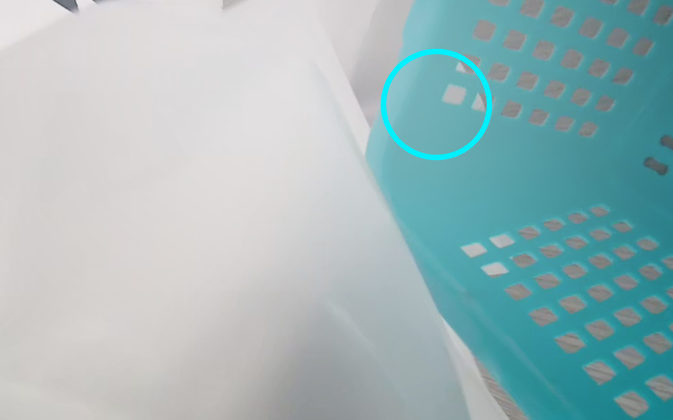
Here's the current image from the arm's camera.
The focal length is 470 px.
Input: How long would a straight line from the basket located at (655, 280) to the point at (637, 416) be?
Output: 62mm
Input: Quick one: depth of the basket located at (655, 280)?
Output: 175mm
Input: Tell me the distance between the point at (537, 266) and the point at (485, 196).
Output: 33mm
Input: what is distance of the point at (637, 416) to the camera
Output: 128mm
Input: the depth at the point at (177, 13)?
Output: 587mm
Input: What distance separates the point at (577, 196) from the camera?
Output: 205mm
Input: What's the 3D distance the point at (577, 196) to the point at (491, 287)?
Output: 72mm
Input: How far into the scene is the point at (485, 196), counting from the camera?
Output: 191mm
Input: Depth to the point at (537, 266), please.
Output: 170mm
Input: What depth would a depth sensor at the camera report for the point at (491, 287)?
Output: 157mm
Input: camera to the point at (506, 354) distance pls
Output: 141mm
